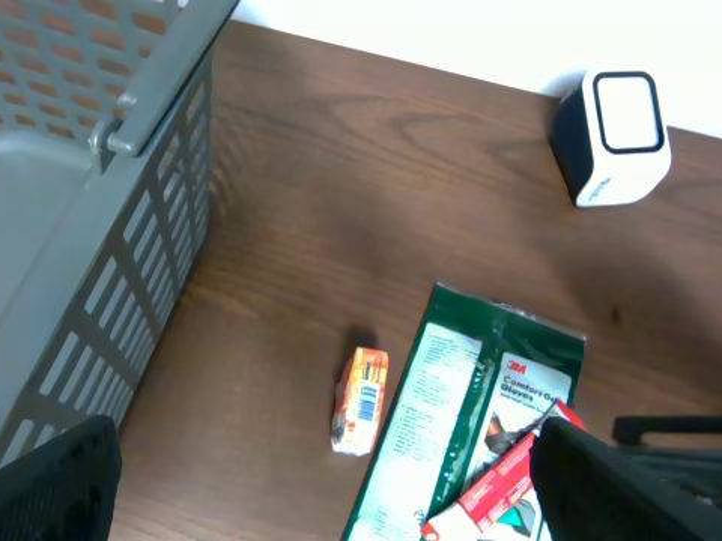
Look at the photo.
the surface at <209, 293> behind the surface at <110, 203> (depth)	0.248 meters.
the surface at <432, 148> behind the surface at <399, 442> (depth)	0.144 meters.
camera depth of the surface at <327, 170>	0.501 meters.
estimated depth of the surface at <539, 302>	0.484 meters.
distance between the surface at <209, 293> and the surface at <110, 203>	0.256 meters.
